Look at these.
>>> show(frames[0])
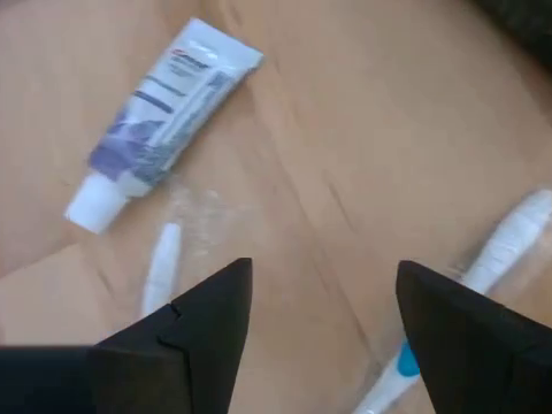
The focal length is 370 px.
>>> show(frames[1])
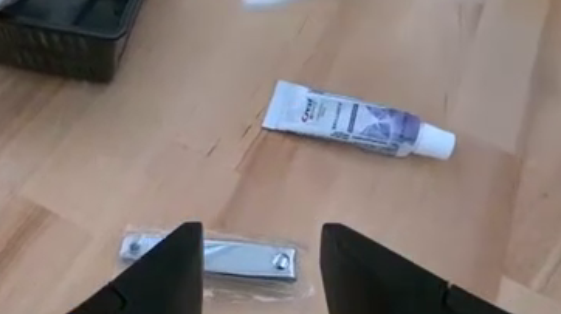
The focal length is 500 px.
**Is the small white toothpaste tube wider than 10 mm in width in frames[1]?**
Yes

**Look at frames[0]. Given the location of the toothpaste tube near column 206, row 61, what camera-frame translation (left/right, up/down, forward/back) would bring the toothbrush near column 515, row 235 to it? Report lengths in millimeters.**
Left by 123 mm / up by 72 mm / forward by 13 mm

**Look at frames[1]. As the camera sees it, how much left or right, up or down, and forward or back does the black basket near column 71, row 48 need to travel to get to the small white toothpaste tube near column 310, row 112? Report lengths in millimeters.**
Right by 123 mm / down by 29 mm / forward by 28 mm

